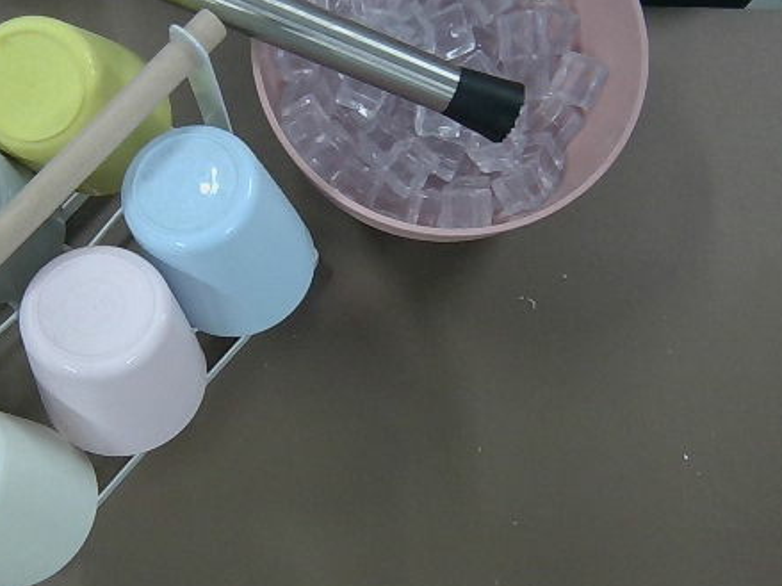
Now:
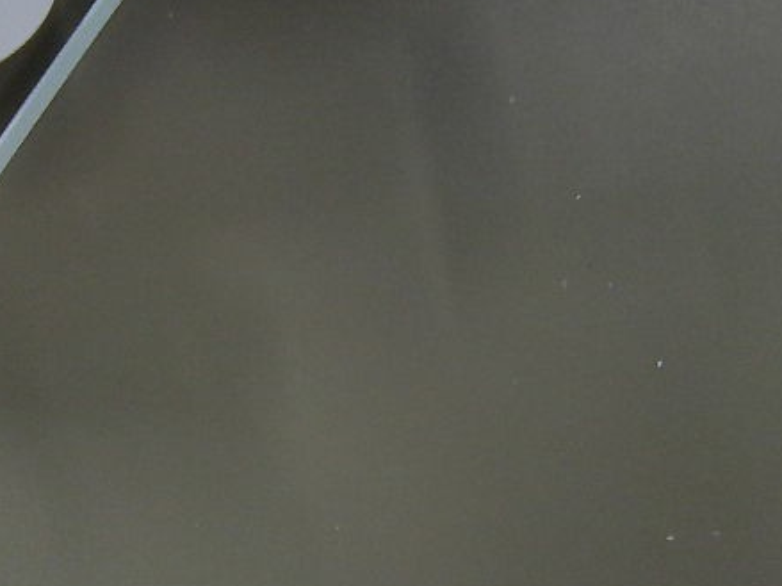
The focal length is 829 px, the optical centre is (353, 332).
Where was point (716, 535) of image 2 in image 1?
out of view
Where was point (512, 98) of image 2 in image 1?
[478, 449]
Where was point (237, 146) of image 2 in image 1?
[292, 458]
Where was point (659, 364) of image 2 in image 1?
out of view
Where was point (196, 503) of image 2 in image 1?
out of view
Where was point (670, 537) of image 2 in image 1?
out of view
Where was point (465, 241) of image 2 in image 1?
[432, 543]
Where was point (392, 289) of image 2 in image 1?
[378, 569]
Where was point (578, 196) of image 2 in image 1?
[514, 523]
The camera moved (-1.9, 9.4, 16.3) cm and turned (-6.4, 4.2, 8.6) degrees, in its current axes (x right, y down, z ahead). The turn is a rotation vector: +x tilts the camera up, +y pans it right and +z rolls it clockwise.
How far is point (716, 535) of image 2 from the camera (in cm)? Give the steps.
In image 1: out of view, so can't triangulate
Estimated depth ≈ 31.3 cm
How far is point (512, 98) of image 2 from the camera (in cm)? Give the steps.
In image 1: (478, 449)
Lens distortion: small
Without the rotation = (478, 449) rotated by (6.4, -4.2, -8.6) degrees = (425, 340)
Shift in y = 340 - 98 = 242 px
Pixels from centre = 340 - 332 = 8 px
Depth = (focal length · move down - pixels from centre · move ahead) / shift = (829 · 9.4 - 8 · 16.3) / 242 = (7792.6 - 130.4) / 242 = 7662.2 / 242 = 31.7 cm
